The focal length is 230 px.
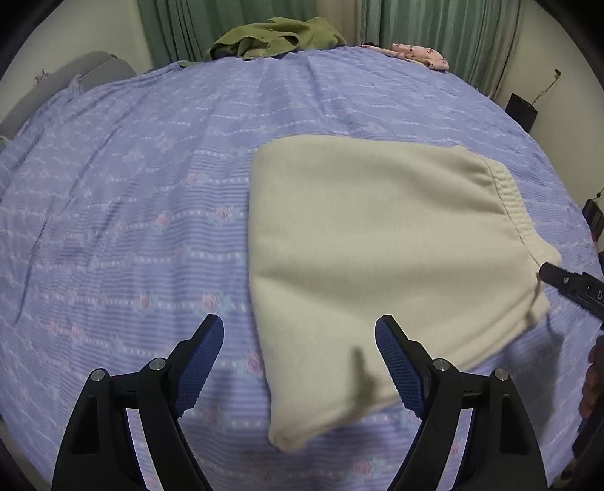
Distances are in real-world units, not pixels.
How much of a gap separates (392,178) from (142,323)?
0.278m

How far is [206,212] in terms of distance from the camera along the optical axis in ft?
0.768

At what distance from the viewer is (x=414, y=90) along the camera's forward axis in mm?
420

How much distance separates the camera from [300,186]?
0.193 m

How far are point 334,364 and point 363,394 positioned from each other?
1.17 inches

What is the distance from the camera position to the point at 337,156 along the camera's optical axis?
0.194 metres

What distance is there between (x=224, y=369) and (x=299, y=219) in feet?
0.451

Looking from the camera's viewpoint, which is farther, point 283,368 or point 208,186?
point 208,186

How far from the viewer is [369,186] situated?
192 mm

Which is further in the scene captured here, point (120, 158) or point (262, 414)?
point (120, 158)

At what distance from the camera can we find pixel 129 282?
20.4 cm

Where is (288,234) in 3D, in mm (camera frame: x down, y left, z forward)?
(-16, 8, 179)

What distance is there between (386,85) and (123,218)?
60.1 cm

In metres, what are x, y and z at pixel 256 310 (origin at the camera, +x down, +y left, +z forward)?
(0.040, 0.031, 0.164)

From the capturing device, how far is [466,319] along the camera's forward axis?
15.4cm

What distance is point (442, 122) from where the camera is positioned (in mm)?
334

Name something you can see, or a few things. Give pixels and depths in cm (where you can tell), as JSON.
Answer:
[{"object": "black box", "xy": [520, 111]}, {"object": "crumpled green garment", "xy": [275, 39]}, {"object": "grey pillow", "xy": [53, 81]}, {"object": "pink patterned cloth", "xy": [419, 54]}, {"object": "purple bedspread", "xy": [132, 211], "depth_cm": 24.8}]

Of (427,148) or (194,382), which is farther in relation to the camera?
(427,148)
